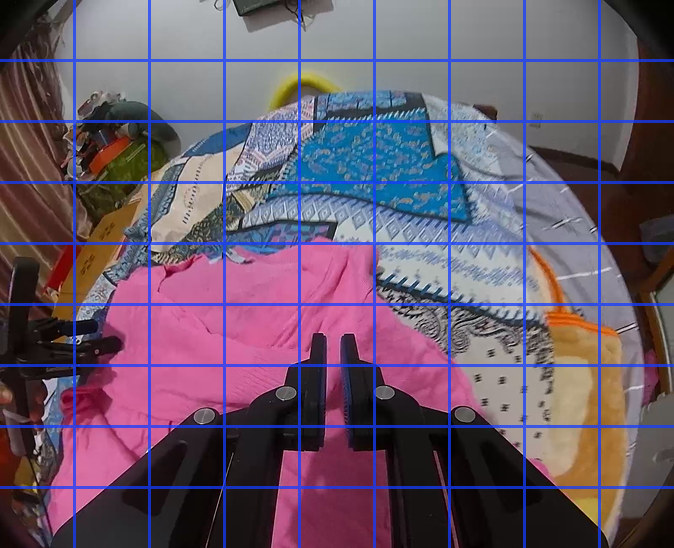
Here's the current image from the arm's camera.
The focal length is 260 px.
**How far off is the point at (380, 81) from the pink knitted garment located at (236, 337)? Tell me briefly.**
Close to 132.0 centimetres.

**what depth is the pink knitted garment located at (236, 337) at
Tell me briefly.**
17.7 centimetres from the camera.

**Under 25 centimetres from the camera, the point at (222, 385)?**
Yes.

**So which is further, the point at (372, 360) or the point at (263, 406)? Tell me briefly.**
The point at (372, 360) is more distant.

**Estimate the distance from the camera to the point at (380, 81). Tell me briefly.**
About 97.8 centimetres from the camera.

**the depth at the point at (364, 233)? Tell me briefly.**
24.4 centimetres, roughly.

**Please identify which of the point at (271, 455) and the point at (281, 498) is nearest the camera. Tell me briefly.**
That's the point at (271, 455).

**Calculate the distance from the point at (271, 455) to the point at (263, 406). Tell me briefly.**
About 1.9 centimetres apart.

